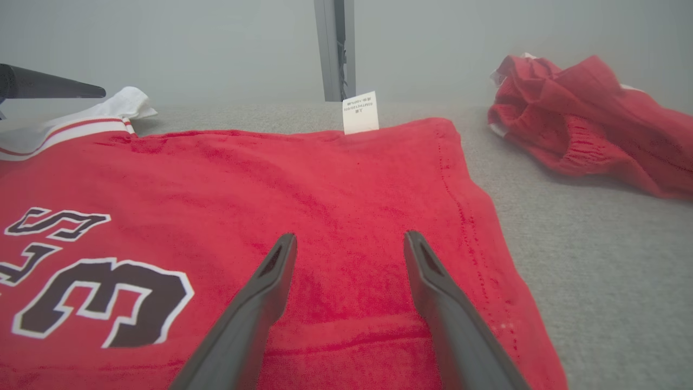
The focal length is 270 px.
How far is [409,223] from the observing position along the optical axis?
0.454 ft

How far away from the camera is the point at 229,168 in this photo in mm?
181

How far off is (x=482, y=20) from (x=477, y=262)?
530 mm

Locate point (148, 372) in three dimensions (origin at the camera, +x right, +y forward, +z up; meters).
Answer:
(-0.070, 0.093, -0.055)

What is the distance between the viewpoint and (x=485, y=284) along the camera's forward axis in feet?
0.364

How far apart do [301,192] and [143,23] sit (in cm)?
64.9

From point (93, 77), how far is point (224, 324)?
0.851 meters

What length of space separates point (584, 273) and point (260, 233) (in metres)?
0.156

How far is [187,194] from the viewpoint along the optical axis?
0.530 feet

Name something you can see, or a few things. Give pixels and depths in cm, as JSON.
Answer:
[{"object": "crumpled red garment", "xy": [589, 119], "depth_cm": 15.5}]

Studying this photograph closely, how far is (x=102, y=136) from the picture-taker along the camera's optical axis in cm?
20.2

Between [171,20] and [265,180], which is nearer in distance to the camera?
[265,180]

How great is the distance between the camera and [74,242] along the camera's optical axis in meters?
0.140

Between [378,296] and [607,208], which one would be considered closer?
[378,296]

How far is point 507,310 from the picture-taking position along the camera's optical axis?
0.335ft

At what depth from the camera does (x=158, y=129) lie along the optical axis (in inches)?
10.13

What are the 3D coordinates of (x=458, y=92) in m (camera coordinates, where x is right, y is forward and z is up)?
(0.227, 0.537, 0.252)

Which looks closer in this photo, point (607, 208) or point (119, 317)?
point (119, 317)
